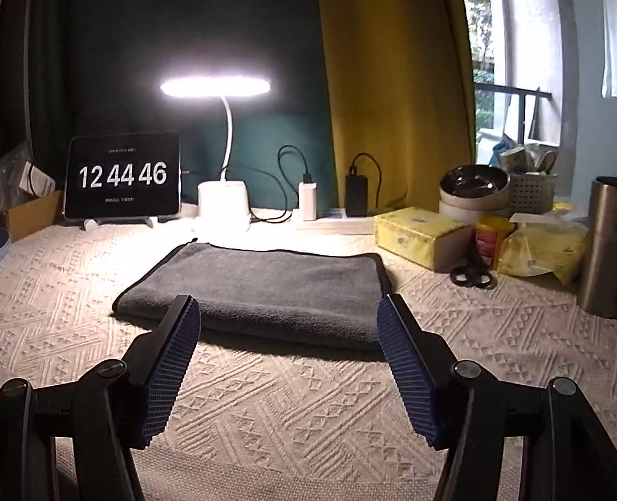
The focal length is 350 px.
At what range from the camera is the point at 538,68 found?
5.825 ft

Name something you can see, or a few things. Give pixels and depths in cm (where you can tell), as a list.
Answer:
- steel tumbler (613, 245)
- bowl (476, 185): 53.0 cm

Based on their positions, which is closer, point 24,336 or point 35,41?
point 24,336

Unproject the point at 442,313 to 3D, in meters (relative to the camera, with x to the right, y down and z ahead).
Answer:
(0.146, 0.071, 0.362)

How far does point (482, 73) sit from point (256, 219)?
2235mm

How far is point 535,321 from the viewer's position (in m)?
0.32

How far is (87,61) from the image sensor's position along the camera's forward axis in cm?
57.8

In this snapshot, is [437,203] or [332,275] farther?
[437,203]

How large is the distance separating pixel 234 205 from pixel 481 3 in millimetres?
2403

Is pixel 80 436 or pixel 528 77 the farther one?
pixel 528 77

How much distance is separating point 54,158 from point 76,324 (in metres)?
0.56

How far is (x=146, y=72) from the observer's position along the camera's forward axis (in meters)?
0.60

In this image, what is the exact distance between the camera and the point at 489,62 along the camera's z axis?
1982mm

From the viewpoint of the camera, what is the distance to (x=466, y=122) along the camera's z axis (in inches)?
21.75

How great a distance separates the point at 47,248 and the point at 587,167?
270.5 cm

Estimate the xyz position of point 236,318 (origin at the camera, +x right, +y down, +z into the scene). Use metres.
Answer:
(-0.068, 0.066, 0.328)

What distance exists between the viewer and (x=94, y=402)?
0.205ft

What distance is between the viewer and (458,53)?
496 mm
